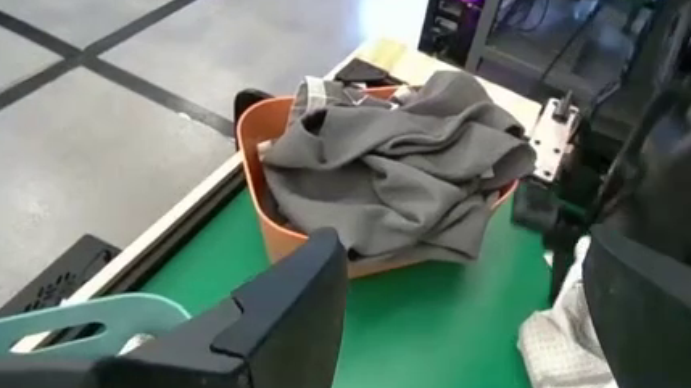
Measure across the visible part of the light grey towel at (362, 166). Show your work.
Physical span ≈ 27.4 cm
Edge pixels: (264, 166), (532, 166)
Apparent span = 532 − 264 = 268 px
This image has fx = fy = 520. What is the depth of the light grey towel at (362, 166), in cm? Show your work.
Depth = focal length × physical span ÷ apparent span = 520 × 27.4 ÷ 268 = 53.2 cm
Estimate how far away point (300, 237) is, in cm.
44.8
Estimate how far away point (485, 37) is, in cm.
213.1
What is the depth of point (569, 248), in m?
0.426
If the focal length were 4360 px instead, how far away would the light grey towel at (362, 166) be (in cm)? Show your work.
Depth = focal length × physical span ÷ apparent span = 4360 × 27.4 ÷ 268 = 445.8 cm
